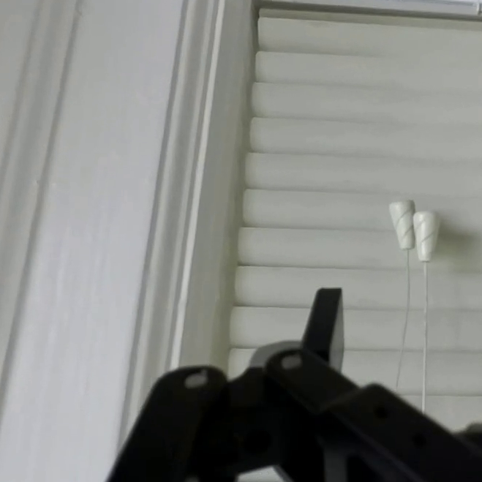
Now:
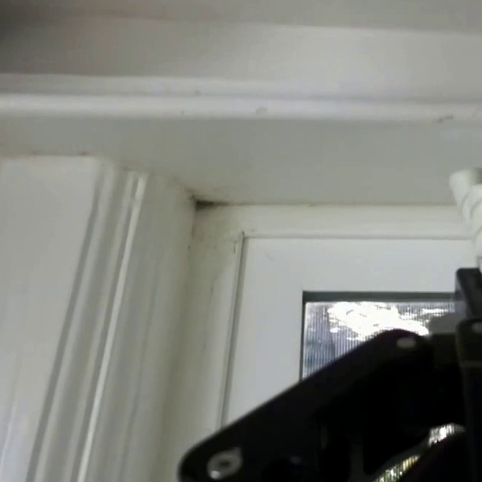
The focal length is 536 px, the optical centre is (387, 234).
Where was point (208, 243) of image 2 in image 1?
out of view
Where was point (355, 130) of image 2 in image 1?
out of view
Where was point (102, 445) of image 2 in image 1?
[223, 66]
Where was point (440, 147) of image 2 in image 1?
out of view
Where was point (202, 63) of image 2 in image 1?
out of view
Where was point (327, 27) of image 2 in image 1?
out of view
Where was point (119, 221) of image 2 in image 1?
out of view
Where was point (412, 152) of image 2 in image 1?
out of view
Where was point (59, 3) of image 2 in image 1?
out of view
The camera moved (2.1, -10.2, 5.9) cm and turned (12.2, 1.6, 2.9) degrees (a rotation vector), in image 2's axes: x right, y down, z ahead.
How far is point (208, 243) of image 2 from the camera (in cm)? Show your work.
In image 1: out of view, so can't triangulate
Depth: about 28.1 cm
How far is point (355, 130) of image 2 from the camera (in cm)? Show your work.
In image 1: out of view, so can't triangulate
Depth: about 23.3 cm
